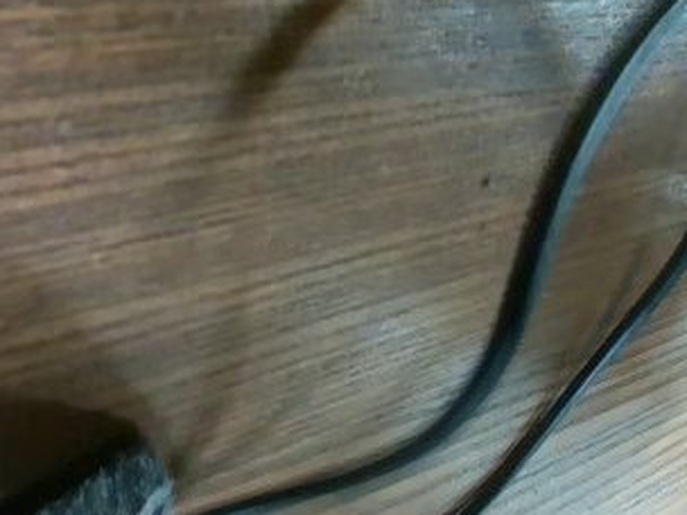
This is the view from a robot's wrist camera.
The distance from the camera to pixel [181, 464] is 4.4 in.
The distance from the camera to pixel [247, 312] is 3.9 in.
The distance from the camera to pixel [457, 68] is 3.6 in.
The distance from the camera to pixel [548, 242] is 4.7 in.
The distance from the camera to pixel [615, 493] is 7.8 in.
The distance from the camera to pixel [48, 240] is 3.2 in.
